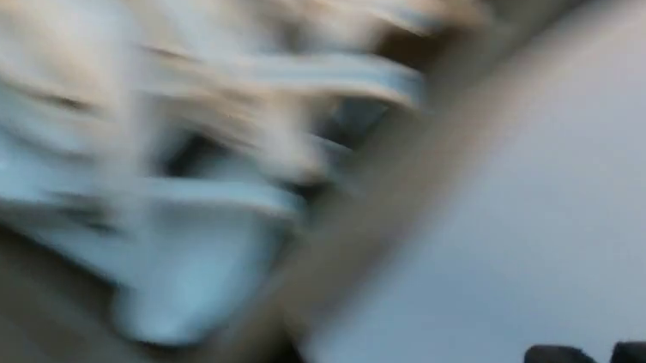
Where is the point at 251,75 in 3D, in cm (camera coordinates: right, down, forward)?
(-2.4, -3.6, 26.5)

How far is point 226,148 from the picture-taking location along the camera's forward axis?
0.28m

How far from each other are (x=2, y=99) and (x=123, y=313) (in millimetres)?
85

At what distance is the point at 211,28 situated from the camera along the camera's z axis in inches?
10.07

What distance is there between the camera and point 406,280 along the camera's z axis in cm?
28.4

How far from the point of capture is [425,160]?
29.0cm

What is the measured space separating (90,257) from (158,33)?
0.08 m

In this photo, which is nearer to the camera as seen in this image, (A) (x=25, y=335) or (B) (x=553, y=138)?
(A) (x=25, y=335)

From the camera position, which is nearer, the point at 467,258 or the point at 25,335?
the point at 25,335

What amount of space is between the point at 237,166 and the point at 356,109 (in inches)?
1.93

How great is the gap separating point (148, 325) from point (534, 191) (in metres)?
0.15

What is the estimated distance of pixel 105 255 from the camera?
263 millimetres

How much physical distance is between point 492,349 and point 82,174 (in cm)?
15.8

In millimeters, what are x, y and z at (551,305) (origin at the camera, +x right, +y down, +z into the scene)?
(83, 46, 287)

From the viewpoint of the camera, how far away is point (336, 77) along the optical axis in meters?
0.27

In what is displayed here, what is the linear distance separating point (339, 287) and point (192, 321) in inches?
2.26

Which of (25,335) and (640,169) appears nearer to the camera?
(25,335)

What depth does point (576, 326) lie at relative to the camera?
0.938ft

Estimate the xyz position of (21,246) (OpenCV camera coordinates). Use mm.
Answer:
(-105, 23, 265)

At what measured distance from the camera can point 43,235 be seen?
10.47 inches

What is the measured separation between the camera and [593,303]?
0.29 metres
